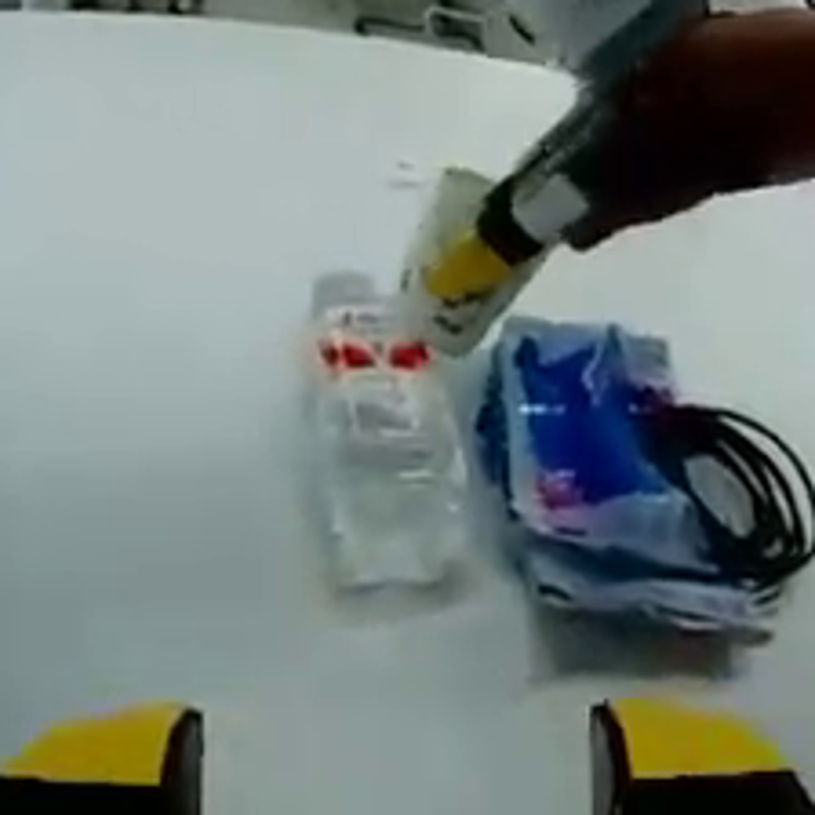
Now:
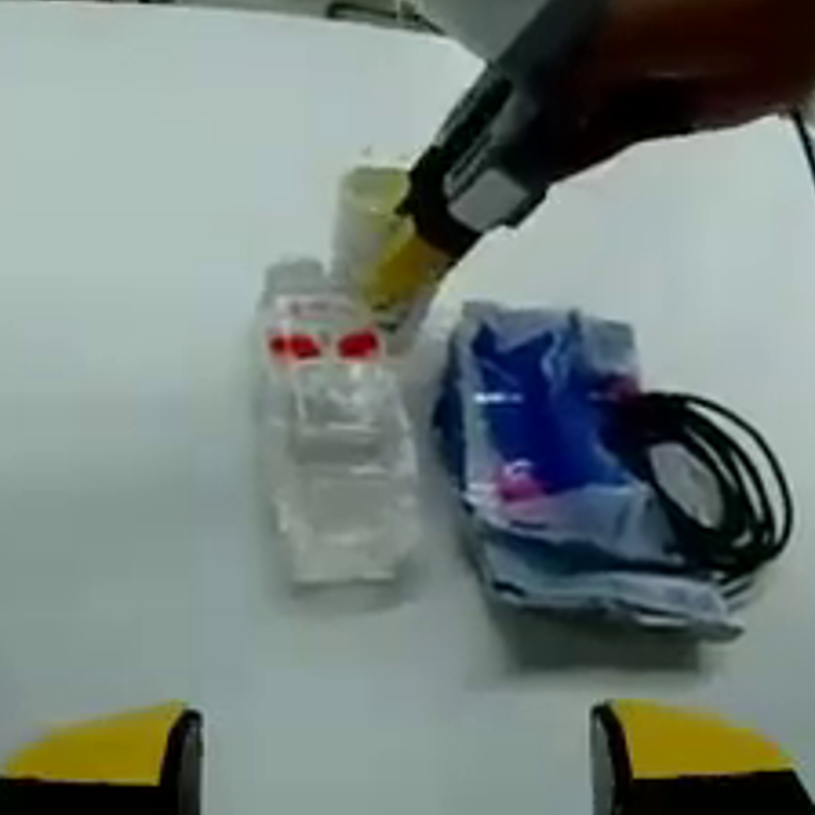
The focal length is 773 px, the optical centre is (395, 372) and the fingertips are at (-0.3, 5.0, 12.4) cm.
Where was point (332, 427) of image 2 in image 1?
[383, 434]
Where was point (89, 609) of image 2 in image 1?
[138, 609]
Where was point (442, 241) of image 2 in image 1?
[505, 250]
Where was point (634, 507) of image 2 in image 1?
[673, 515]
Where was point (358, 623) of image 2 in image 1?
[403, 626]
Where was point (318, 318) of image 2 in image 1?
[369, 329]
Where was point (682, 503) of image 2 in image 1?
[716, 513]
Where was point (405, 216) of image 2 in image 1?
[476, 223]
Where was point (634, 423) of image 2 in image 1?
[670, 436]
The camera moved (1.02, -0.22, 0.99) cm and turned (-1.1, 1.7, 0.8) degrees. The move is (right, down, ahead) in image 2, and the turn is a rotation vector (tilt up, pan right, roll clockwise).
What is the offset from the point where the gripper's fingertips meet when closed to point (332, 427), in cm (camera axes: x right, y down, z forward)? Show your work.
Same point in image 1: (383, 434)
Lens distortion: small
With the camera's turn undone = (383, 434) rotated by (1.1, -1.7, -0.8) degrees = (361, 419)
Shift in x = 361 − 332 = 29 px
Pixels from centre = 361 − 395 = -34 px
Depth = (focal length × move right − pixels from centre × move ahead) / shift = (773 × 1.02 − (-34) × 0.99) / 29 = (788.46 − (-33.66)) / 29 = 822.12 / 29 = 28.3 cm
Right of the camera = (x − centre x) × depth / focal length = (332 − 395) × 28.3 / 773 = -2.3 cm
Down from the camera = (y − centre y) × depth / focal length = (427 − 372) × 28.3 / 773 = 2.0 cm
Offset = (right, down, depth) − fingertips = (-2.3, 2.0, 28.3) − (-0.3, 5.0, 12.4) = (-2.0, -3.0, 15.9) cm
Would closing now pinch that exact spot? no
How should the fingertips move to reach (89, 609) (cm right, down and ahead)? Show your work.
Same point in image 1: (138, 609)
Lens distortion: too large to triangulate
Depth ≈ 24.4 cm
Right of the camera ≈ -10.6 cm
Down from the camera ≈ 8.2 cm
Offset = (right, down, depth) − fingertips = (-10.6, 8.2, 24.4) − (-0.3, 5.0, 12.4) = (-10.3, 3.2, 12.0) cm
Would closing now pinch that exact spot? no
